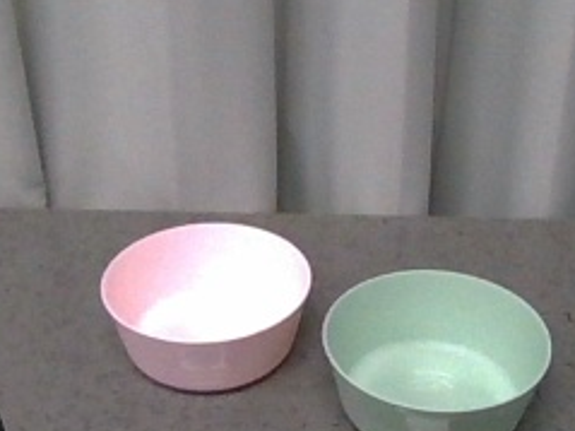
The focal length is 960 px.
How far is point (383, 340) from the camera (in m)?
0.550
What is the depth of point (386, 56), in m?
0.650
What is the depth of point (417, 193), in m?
0.710
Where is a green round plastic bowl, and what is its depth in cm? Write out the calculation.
Pixel: (436, 355)
Edge pixels: (333, 365), (547, 365)
Apparent span = 547 - 333 = 214 px
True span ≈ 11.3 cm
Distance from the camera = focal length · true span / apparent span = 960 · 11.3 / 214 = 50.7 cm
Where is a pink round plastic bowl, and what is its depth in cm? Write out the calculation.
Pixel: (200, 297)
Edge pixels: (104, 306), (301, 306)
Apparent span = 301 - 104 = 197 px
True span ≈ 11.3 cm
Distance from the camera = focal length · true span / apparent span = 960 · 11.3 / 197 = 55.1 cm
